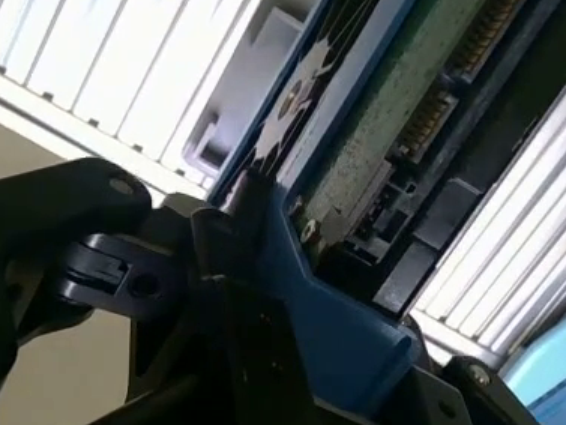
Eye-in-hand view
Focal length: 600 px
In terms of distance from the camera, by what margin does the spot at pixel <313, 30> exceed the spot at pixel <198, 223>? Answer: 9.1 cm
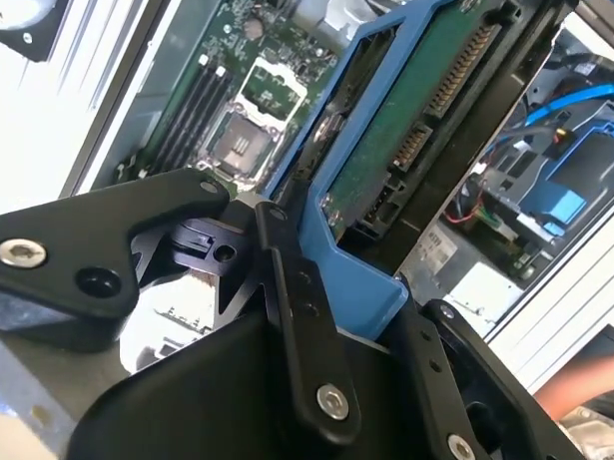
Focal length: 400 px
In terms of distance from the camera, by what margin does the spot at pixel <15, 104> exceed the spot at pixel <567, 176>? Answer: 7.1 cm
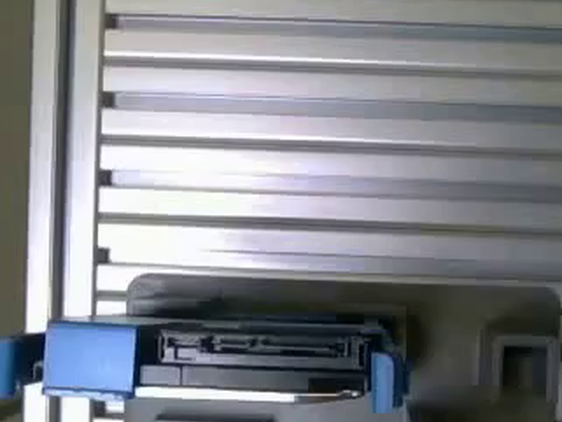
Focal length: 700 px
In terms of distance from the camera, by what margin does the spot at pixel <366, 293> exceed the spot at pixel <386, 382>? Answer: 16.2 cm
